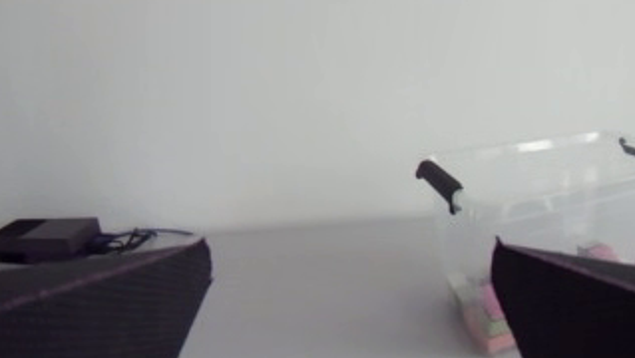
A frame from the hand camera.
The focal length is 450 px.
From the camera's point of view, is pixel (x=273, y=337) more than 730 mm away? no
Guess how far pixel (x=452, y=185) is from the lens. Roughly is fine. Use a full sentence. The camera is separated from pixel (x=452, y=185) by 382 mm.
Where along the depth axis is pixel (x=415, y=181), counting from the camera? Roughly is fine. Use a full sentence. Measured from the camera, pixel (x=415, y=181) is 796 mm away.
